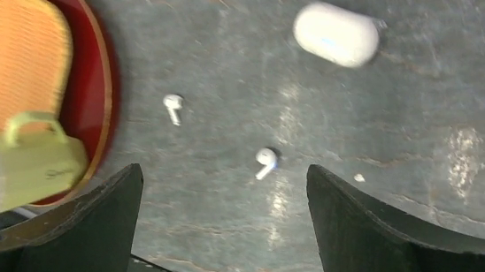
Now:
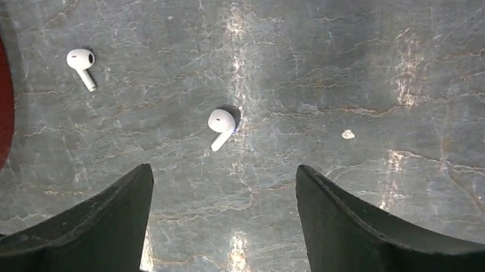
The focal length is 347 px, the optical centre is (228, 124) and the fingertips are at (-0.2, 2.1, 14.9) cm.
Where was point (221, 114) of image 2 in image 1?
[267, 151]
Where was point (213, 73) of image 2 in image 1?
[265, 122]
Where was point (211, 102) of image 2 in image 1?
[260, 142]
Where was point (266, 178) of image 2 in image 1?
[295, 206]
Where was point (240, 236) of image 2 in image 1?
[268, 253]
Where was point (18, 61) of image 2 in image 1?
[128, 98]
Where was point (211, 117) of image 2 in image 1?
[259, 153]
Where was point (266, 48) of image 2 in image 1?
[305, 108]
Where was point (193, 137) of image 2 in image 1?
[243, 167]
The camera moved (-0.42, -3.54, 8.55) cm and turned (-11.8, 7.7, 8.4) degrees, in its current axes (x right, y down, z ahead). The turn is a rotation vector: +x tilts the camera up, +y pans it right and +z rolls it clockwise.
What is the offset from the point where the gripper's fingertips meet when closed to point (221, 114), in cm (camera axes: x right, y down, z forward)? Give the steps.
Same point in image 1: (267, 151)
Lens distortion: small
Without the rotation = (267, 151) rotated by (11.8, -7.7, -8.4) degrees = (219, 77)
Disparity in y = 77 − 114 = -37 px
Pixels from centre = 77 − 124 = -47 px
Depth = (focal length × move down − pixels from centre × move ahead) ÷ disparity = (347 × (-3.54) − (-47) × 8.55) ÷ (-37) = (-1228.38 − (-401.85)) ÷ (-37) = -826.53 ÷ (-37) = 22.3 cm
Right of the camera = (x − centre x) × depth ÷ focal length = (221 − 228) × 22.3 ÷ 347 = -0.4 cm
Down from the camera = (y − centre y) × depth ÷ focal length = (114 − 124) × 22.3 ÷ 347 = -0.6 cm
From the fingertips = (right, down, depth) − fingertips = (-0.4, -0.6, 22.3) − (-0.2, 2.1, 14.9) = (-0.2, -2.7, 7.4) cm
Is that point where the fingertips would close? no
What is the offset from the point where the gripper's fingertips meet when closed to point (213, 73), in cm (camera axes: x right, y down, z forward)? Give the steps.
Same point in image 1: (265, 122)
Lens distortion: small
Without the rotation = (265, 122) rotated by (11.8, -7.7, -8.4) degrees = (213, 48)
Disparity in y = 48 − 73 = -25 px
Pixels from centre = 48 − 124 = -76 px
Depth = (focal length × move down − pixels from centre × move ahead) ÷ disparity = (347 × (-3.54) − (-76) × 8.55) ÷ (-25) = (-1228.38 − (-649.8)) ÷ (-25) = -578.58 ÷ (-25) = 23.1 cm
Right of the camera = (x − centre x) × depth ÷ focal length = (213 − 228) × 23.1 ÷ 347 = -1.0 cm
Down from the camera = (y − centre y) × depth ÷ focal length = (73 − 124) × 23.1 ÷ 347 = -3.4 cm
From the fingertips = (right, down, depth) − fingertips = (-1.0, -3.4, 23.1) − (-0.2, 2.1, 14.9) = (-0.8, -5.5, 8.2) cm
Is that point where the fingertips would close? no
